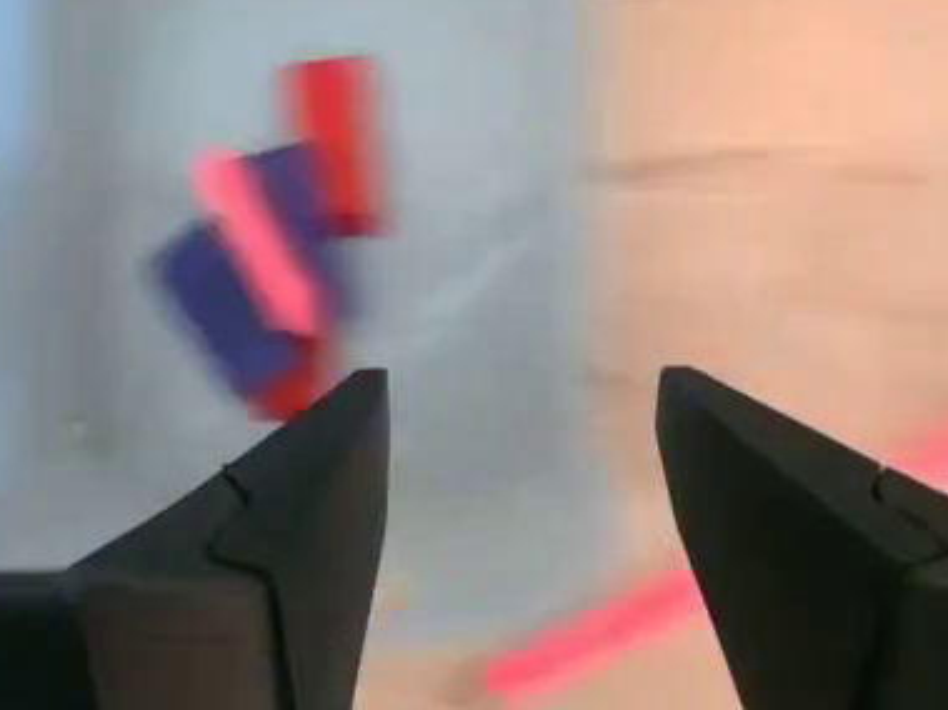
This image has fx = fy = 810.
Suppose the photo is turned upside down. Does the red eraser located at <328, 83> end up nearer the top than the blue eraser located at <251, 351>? no
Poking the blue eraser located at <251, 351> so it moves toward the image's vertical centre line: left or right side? left
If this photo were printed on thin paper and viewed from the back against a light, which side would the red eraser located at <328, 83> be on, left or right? right
